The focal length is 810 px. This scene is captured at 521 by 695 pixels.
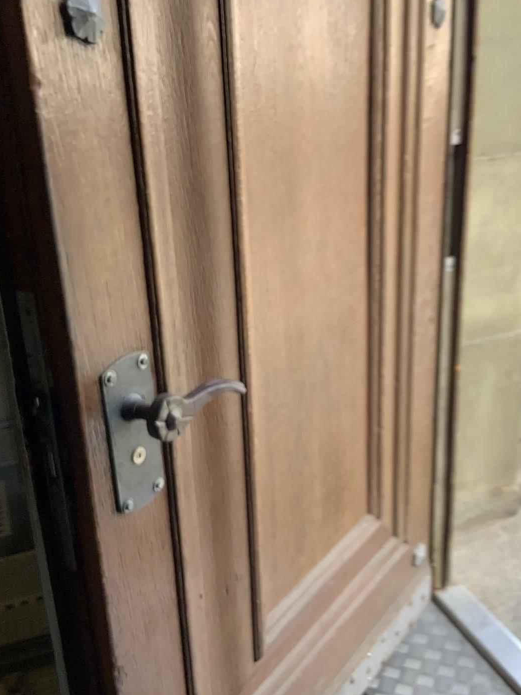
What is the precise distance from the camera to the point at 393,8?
56.0 inches

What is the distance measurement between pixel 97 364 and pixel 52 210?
0.61 ft

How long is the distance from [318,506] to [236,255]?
1.96 ft

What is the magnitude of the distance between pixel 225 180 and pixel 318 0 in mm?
366

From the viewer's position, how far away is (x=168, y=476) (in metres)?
1.11

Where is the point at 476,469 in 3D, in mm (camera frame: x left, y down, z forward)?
(-650, 367, 2419)

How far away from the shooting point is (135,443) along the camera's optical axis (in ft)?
3.38

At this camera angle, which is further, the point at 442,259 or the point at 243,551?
the point at 442,259

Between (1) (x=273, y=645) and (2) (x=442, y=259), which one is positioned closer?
(1) (x=273, y=645)

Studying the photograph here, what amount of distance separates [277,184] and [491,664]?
137 centimetres

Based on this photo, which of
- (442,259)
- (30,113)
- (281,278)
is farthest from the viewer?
(442,259)

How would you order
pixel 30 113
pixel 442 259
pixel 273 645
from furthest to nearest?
pixel 442 259 → pixel 273 645 → pixel 30 113

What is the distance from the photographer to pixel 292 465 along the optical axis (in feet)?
4.60

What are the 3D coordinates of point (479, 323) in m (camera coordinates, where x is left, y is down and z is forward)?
(-0.61, -0.07, 2.22)

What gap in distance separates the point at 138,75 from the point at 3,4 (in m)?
0.17

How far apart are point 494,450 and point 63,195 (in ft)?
6.12

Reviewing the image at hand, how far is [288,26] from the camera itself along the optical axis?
3.83ft

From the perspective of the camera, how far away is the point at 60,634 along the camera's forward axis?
1.10 metres

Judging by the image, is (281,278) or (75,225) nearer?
(75,225)

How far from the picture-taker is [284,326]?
130 cm

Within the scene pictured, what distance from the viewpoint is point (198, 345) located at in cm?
114

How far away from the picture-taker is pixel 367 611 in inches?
71.7

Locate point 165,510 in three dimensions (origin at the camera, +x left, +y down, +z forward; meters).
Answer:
(0.13, 0.23, 1.12)
